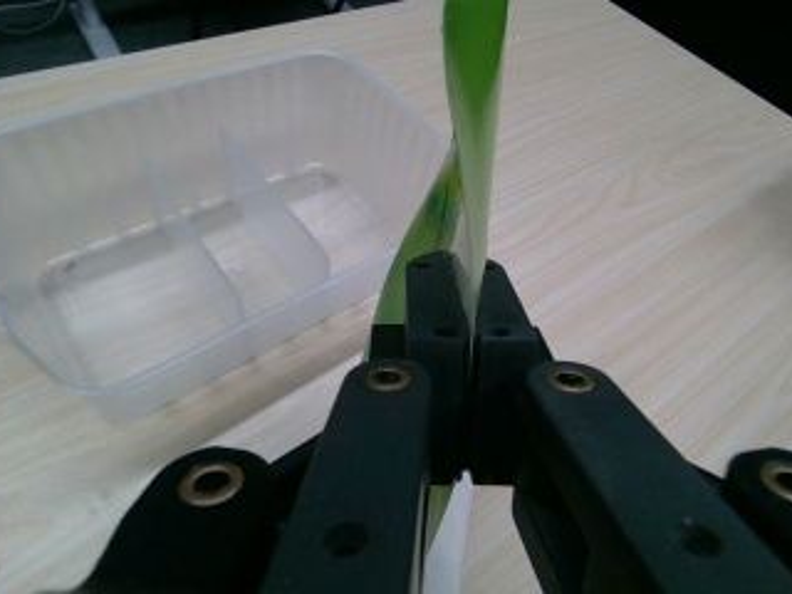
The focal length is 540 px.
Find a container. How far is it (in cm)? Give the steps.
Location: (25, 223)
Edges: (157, 89), (271, 344)
Size in the image = sqrt((271 - 157)**2 + (344 - 89)**2) = 279 px
Real size ~ 16.1 cm
Depth = focal length * real size / size in the image = 540 * 16.1 / 279 = 31.2 cm
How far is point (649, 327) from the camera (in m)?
0.376
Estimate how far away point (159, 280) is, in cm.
33.7
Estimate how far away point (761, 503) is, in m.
0.056
